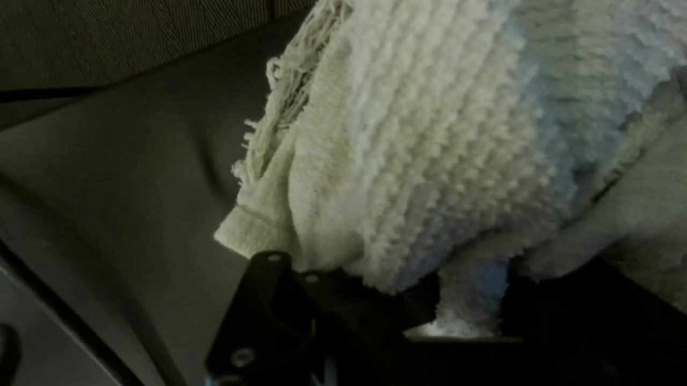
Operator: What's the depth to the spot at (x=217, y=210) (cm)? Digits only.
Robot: 17.6
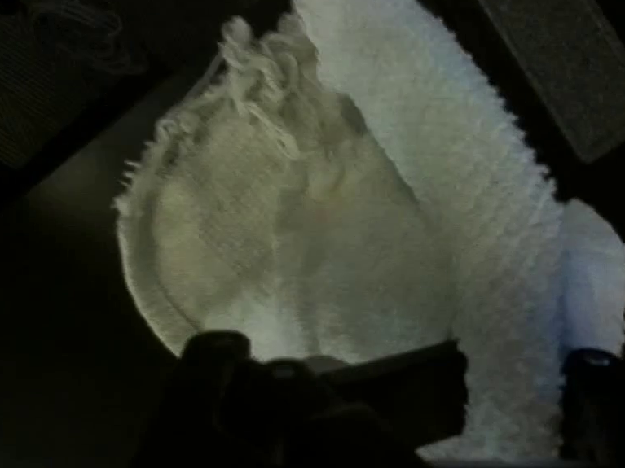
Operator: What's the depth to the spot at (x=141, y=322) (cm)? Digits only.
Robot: 27.3
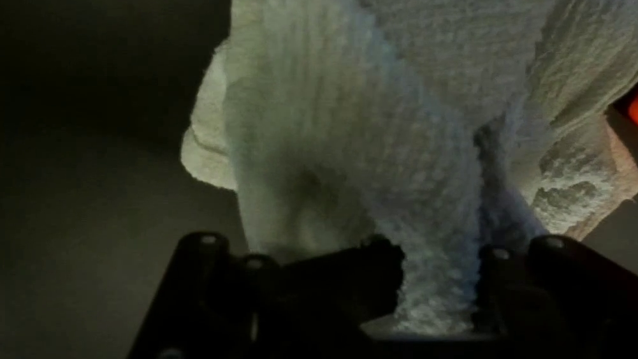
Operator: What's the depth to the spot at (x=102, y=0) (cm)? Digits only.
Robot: 16.7
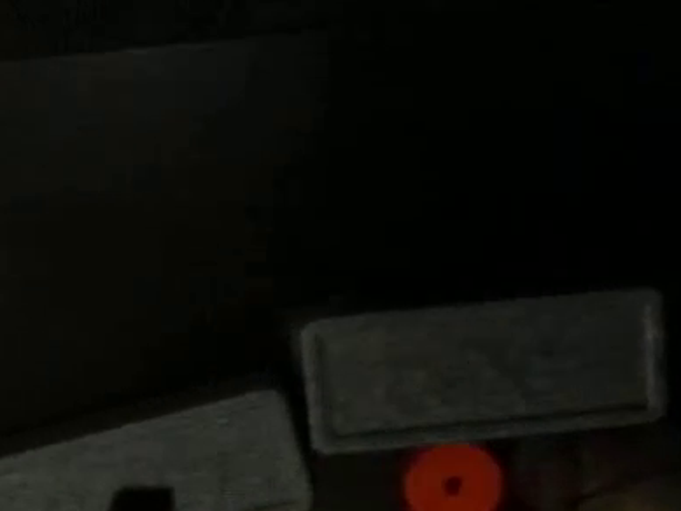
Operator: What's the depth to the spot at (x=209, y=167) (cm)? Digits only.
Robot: 44.9
